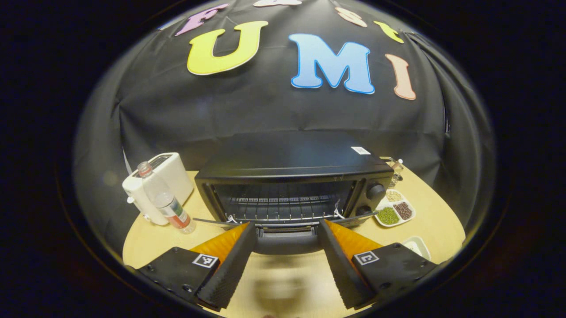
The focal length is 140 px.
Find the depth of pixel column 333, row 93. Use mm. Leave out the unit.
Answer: 442
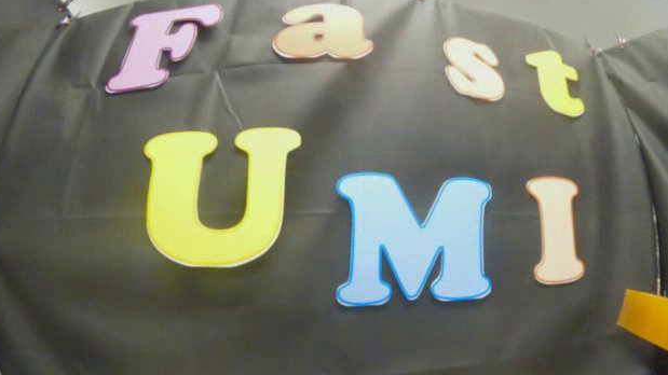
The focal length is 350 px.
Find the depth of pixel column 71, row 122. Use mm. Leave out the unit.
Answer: 723
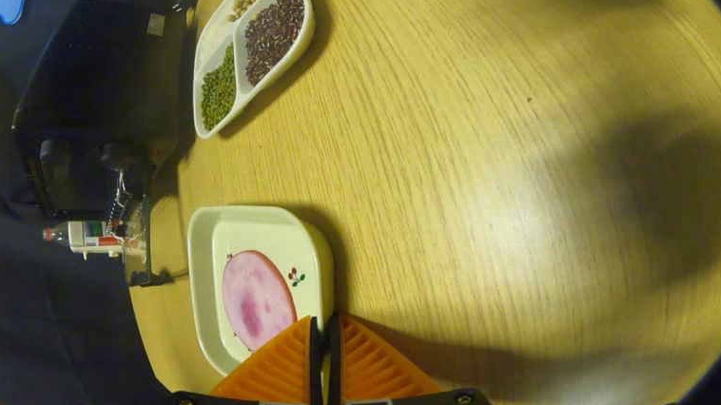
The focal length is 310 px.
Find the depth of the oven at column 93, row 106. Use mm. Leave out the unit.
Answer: 182
